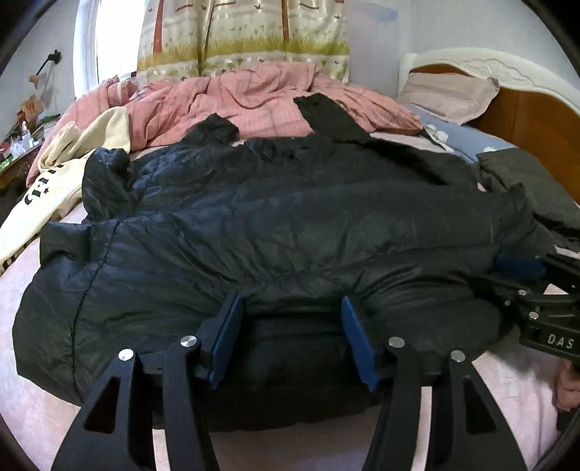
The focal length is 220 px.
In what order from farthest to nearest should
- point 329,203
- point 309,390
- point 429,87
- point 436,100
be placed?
point 429,87 → point 436,100 → point 329,203 → point 309,390

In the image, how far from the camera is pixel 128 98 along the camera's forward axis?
45.5cm

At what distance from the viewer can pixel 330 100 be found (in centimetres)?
50.9

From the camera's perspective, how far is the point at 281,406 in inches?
3.22

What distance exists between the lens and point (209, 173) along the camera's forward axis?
25.4 centimetres

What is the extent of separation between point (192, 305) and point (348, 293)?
0.087 metres

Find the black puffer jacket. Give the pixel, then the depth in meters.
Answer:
(290, 225), 0.137 meters

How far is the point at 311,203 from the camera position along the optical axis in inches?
5.77

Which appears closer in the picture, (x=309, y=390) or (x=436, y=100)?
(x=309, y=390)

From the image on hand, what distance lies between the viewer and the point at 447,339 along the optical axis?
88 millimetres

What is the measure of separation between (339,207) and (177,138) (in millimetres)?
565

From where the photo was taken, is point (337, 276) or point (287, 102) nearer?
point (337, 276)

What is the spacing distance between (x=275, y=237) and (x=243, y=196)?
0.362 ft

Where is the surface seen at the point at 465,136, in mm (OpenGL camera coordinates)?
(560, 335, -475)

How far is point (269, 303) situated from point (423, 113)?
907 millimetres

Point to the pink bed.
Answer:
[44,406]

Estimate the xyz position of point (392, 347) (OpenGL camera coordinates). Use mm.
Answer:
(37, -38, -68)

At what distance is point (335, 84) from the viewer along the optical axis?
707 mm

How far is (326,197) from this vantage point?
149 mm
